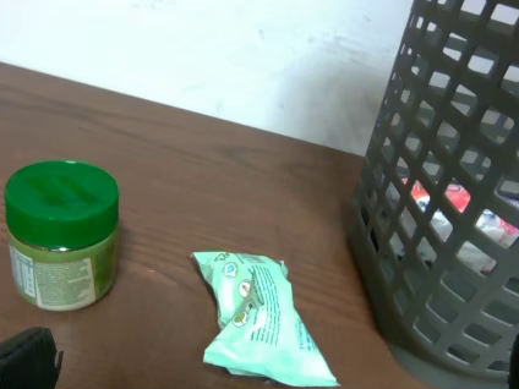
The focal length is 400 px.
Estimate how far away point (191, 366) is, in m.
0.261
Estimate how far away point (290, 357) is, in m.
0.243
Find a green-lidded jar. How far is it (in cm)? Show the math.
Pixel: (61, 192)
Edge pixels: (61, 160), (61, 310)
Size in the image = 310 − 160 = 150 px
Real size ≈ 9.9 cm
Distance from the camera = focal length × real size ÷ size in the image = 400 × 9.9 ÷ 150 = 26.4 cm
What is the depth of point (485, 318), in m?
0.230
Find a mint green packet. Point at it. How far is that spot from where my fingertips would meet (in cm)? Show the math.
Where the fingertips would meet: pixel (244, 351), depth ≈ 9.5 cm
Mint green packet: pixel (262, 345), depth ≈ 24.0 cm
Ahead = object depth − fingertip depth = 24.0 − 9.5 = 14.5 cm
Right of the fingertips ≈ 1.0 cm
Down from the fingertips ≈ 4.8 cm
Total distance = √(ahead² + right² + down²) = √(14.5² + 1.0² + 4.8²) = 15.3 cm
